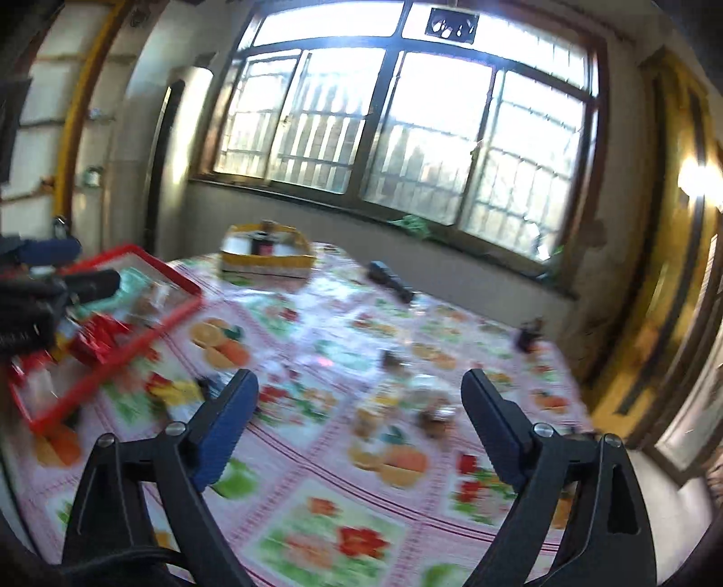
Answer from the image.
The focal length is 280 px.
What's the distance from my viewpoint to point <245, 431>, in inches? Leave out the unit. 8.8
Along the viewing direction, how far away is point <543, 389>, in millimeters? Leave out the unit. 424
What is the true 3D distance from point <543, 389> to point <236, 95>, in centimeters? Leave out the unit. 250.3
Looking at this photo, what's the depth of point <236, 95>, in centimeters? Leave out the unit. 159.8
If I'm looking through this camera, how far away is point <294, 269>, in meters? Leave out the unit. 0.511
